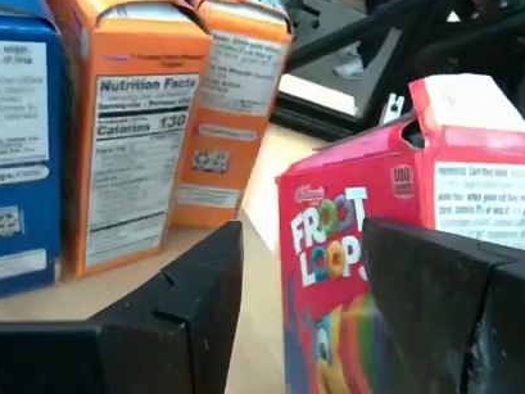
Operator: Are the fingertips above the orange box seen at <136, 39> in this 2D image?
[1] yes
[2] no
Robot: 2
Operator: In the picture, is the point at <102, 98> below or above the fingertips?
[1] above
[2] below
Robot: 1
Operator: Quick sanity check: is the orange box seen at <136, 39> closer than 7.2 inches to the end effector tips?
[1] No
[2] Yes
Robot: 2
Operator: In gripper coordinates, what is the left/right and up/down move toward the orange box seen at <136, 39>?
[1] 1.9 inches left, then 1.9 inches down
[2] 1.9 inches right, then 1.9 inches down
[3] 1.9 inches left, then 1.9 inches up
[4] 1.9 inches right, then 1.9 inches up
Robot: 3
